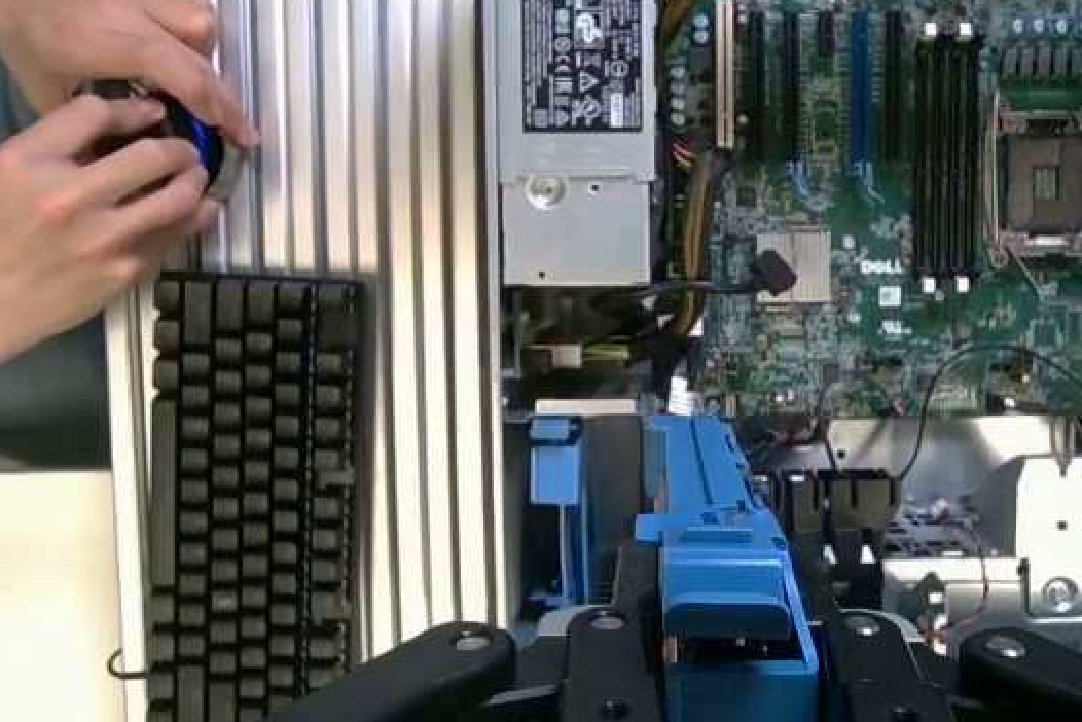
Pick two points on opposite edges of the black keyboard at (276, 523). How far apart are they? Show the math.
Actual size ~ 12.2 cm
Edge pixels: (150, 520), (353, 526)
Size in pixels = sqrt((353 - 150)**2 + (526 - 520)**2) = 203 px
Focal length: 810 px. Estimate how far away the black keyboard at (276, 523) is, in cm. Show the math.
Depth = focal length * actual size / size in pixels = 810 * 12.2 / 203 = 48.7 cm
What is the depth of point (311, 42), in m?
0.504
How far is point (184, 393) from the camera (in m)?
0.481
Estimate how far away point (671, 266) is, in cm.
44.3
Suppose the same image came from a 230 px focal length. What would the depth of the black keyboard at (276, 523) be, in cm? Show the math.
Depth = focal length * actual size / size in pixels = 230 * 12.2 / 203 = 13.8 cm
